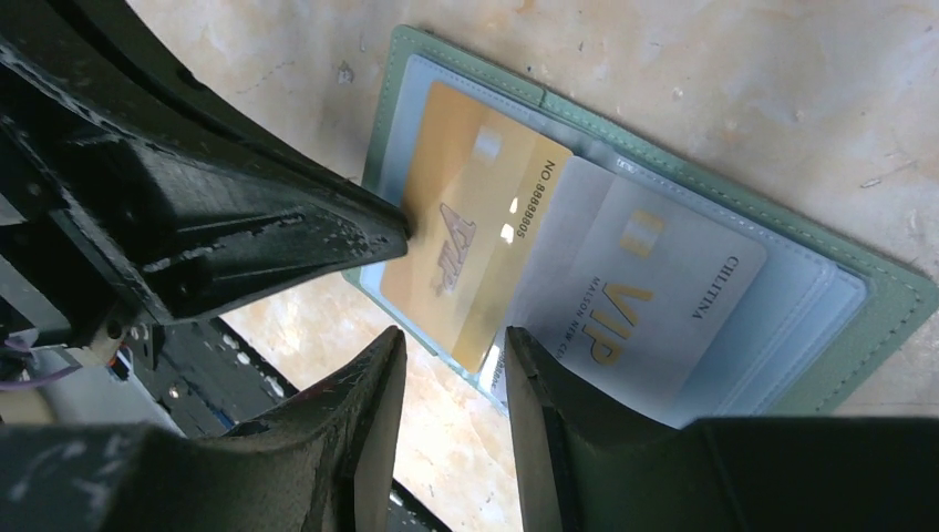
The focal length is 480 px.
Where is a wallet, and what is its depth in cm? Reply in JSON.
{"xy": [719, 310], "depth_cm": 11.8}
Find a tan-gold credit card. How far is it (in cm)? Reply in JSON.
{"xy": [487, 166], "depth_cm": 14.5}
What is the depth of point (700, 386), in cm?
12.3
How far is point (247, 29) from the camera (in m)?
0.215
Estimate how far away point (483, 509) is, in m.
0.195
